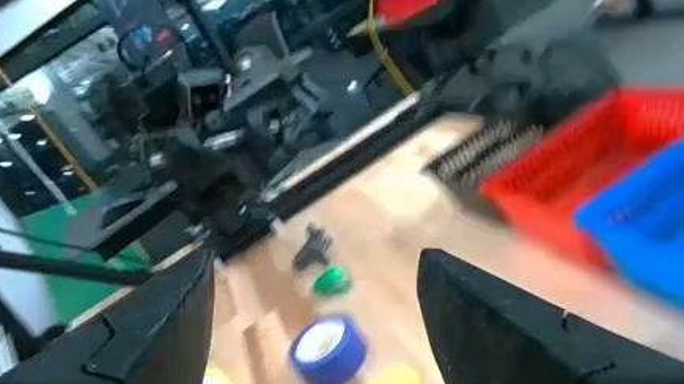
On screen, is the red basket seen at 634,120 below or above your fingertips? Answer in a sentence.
The red basket seen at 634,120 appears above the fingertips in the picture.
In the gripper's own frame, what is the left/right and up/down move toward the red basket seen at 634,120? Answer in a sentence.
The alignment correction needed for the red basket seen at 634,120 in gripper coordinates is 29.3 cm right and 4.7 cm down.
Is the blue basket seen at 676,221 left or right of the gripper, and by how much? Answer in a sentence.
Lining my fingers up with the blue basket seen at 676,221 takes a sideways move of 25.2 cm right.
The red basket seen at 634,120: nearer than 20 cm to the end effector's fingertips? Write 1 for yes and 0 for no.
0
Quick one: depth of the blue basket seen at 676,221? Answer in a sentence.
The image puts the blue basket seen at 676,221 at a depth of 33.1 cm.
